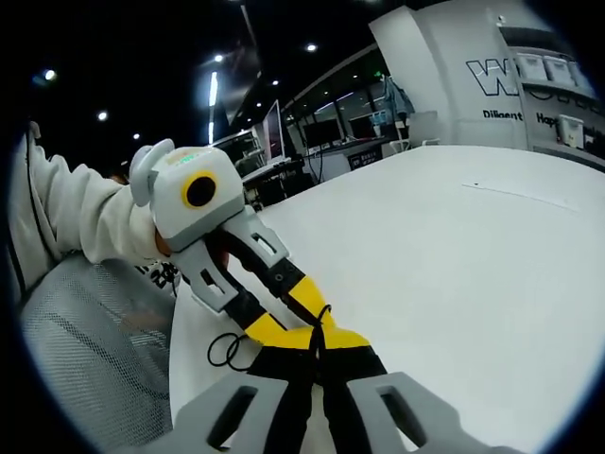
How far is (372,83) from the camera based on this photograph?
2.955 meters

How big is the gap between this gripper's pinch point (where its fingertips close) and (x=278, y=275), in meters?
0.043

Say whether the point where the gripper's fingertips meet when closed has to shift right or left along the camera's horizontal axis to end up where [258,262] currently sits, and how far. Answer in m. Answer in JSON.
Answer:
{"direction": "left", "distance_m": 0.044}

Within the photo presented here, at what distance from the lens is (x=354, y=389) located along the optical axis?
1.88 inches

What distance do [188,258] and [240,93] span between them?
80.4cm

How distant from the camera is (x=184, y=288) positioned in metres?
0.310

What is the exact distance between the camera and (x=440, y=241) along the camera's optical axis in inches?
8.15

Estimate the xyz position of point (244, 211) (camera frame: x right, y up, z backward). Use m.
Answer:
(-0.058, 0.019, -0.170)

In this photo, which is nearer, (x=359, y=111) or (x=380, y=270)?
(x=380, y=270)

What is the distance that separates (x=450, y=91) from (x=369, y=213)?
97.05 inches

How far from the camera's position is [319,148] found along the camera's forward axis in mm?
2822

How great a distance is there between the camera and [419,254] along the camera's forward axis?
0.202 metres

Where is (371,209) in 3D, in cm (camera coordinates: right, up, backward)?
(11.3, 4.3, -35.9)

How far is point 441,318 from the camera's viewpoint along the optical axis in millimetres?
124

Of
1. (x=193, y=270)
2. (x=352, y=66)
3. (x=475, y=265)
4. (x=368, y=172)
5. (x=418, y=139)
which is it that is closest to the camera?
(x=193, y=270)

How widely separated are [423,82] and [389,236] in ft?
8.603

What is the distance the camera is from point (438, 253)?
19.2 centimetres

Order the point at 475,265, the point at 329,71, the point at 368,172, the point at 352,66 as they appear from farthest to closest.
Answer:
1. the point at 329,71
2. the point at 352,66
3. the point at 368,172
4. the point at 475,265

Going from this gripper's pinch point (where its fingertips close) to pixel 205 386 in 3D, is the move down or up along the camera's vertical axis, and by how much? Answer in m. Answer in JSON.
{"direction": "down", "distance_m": 0.079}

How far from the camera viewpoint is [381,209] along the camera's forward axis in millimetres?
344

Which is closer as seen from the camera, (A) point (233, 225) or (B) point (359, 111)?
(A) point (233, 225)

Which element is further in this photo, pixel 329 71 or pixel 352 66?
pixel 329 71

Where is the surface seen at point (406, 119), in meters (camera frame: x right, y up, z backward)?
(1.232, 1.439, -2.041)

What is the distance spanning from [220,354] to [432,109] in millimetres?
2736

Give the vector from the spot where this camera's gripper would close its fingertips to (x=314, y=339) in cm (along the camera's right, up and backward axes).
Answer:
(-0.2, 0.5, 2.9)

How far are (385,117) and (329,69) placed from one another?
248.2 cm

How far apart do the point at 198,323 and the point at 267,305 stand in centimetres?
10.3
